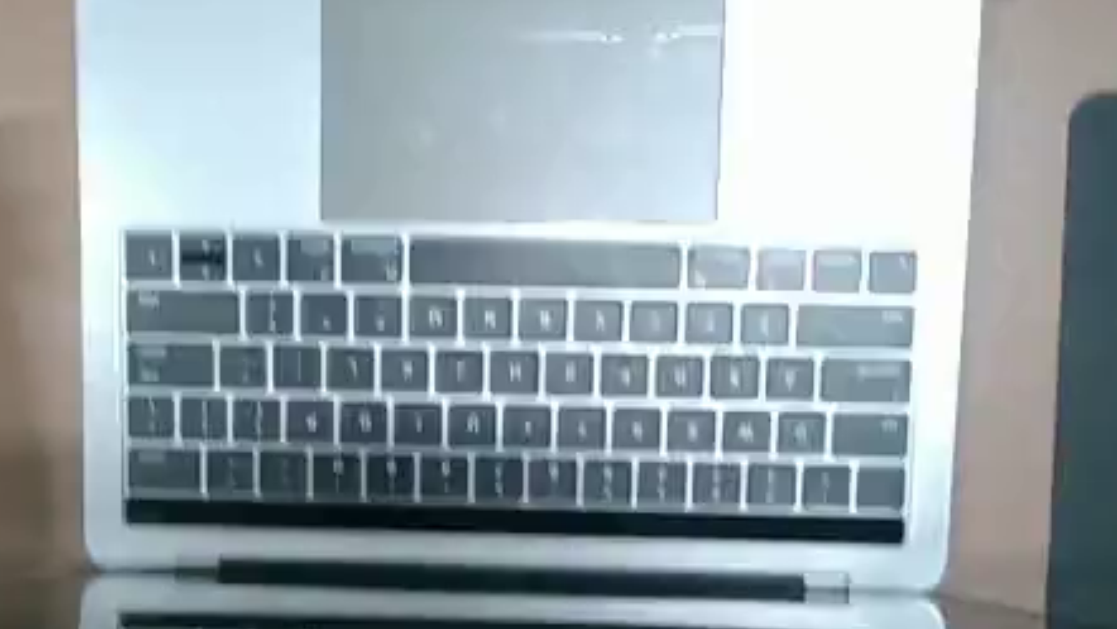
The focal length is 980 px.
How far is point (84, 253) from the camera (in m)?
0.340
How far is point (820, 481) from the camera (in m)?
0.339
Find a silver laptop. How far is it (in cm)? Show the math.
Position in the image: (501, 276)
Opposite edges: (85, 318), (959, 323)
Span in the image = sqrt((959 - 85)^2 + (323 - 318)^2) = 874 px
Physical span ≈ 30.3 cm
Distance from the camera = focal length * physical span / span in the image = 980 * 30.3 / 874 = 34.0 cm
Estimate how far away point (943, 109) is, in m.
0.326
